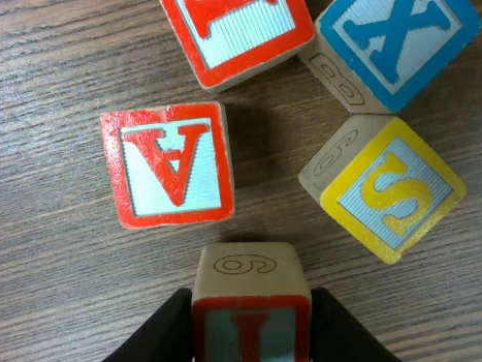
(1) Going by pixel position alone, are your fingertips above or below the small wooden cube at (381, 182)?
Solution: below
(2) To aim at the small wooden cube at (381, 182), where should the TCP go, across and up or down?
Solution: 3.4 cm right and 3.5 cm up
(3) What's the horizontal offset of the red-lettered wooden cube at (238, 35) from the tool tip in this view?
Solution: 0.3 cm left
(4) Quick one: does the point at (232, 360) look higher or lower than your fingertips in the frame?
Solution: lower
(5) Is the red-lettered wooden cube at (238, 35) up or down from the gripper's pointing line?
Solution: up
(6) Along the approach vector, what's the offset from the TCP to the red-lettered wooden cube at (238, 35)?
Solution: 1.4 cm
